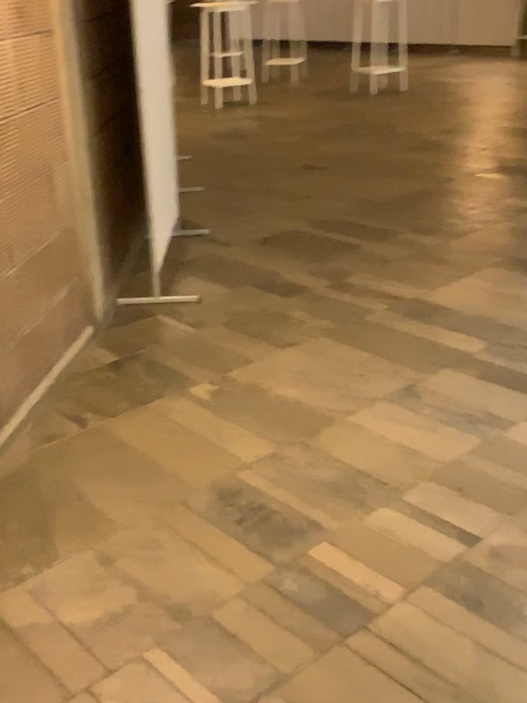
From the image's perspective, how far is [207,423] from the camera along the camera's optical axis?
10.3 feet

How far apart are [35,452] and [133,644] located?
41.2 inches

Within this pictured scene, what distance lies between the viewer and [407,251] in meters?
4.89

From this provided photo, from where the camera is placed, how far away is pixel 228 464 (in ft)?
9.46

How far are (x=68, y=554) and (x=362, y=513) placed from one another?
866 millimetres

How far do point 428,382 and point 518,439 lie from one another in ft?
1.66

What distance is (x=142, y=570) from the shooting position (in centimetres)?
238

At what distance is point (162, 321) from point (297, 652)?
2.22 metres

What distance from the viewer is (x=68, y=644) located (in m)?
2.12

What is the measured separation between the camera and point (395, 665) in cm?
204

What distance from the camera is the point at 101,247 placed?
411cm

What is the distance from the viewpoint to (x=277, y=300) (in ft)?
14.0

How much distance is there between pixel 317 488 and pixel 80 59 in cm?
235

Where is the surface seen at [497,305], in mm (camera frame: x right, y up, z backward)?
(1099, 220, -4124)

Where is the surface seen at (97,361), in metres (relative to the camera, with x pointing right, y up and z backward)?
(-0.70, -0.05, -3.64)

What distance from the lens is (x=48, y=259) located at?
3.38 meters

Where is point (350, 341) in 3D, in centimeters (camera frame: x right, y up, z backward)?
(38, 4, -377)
